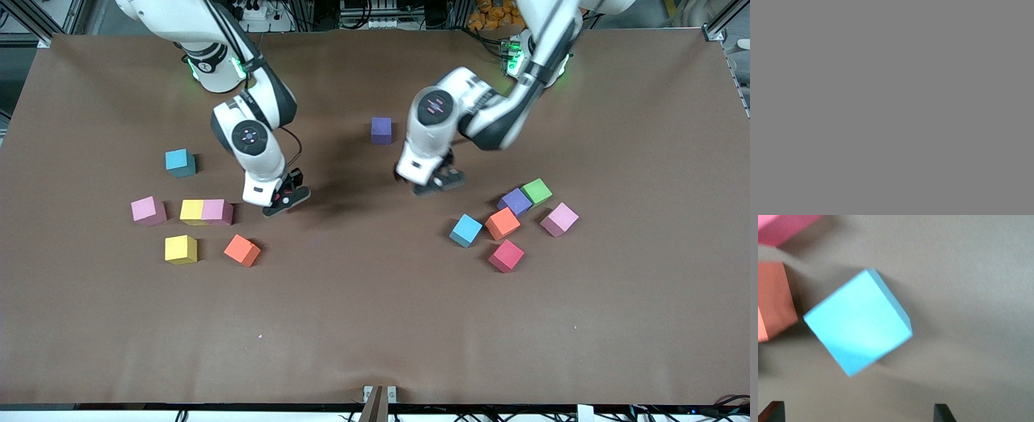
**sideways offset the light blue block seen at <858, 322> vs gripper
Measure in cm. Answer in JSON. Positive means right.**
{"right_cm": -0.2}

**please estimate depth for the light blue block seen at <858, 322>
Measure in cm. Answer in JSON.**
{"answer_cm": 18.8}

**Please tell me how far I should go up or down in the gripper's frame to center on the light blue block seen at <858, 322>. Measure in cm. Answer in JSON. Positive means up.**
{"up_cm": 5.9}

